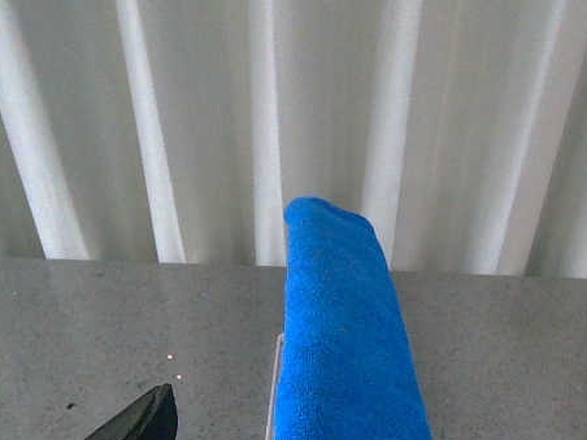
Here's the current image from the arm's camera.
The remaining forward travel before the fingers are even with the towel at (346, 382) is 18.7 centimeters.
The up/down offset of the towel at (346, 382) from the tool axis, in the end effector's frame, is 14.6 centimeters down.
